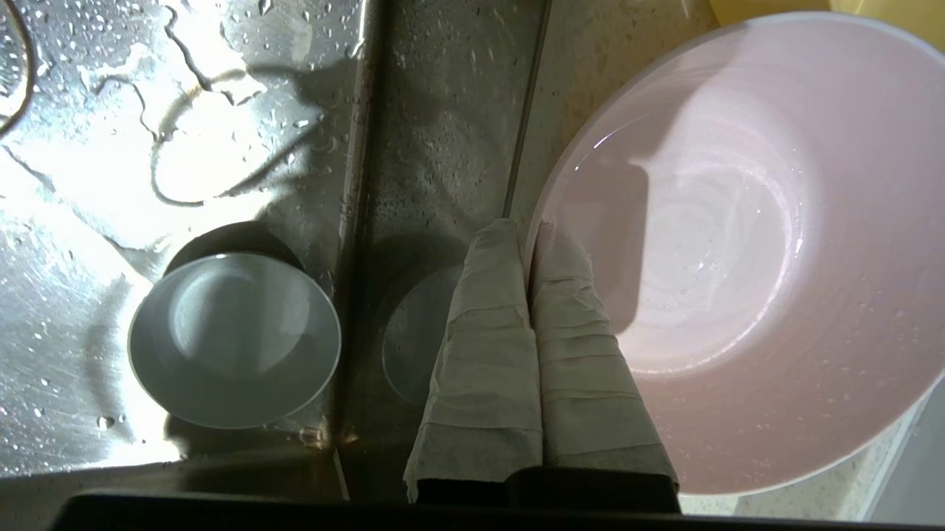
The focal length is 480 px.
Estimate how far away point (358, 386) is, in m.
0.373
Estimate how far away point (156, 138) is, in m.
0.290
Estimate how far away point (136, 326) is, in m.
0.306
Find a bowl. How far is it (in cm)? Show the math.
Pixel: (234, 338)
Edge pixels: (226, 254), (242, 428)
Size in the image = sqrt((242 - 226)**2 + (428 - 254)**2) = 175 px
Physical size ~ 12.1 cm
Distance = focal length * physical size / size in the image = 480 * 12.1 / 175 = 33.2 cm
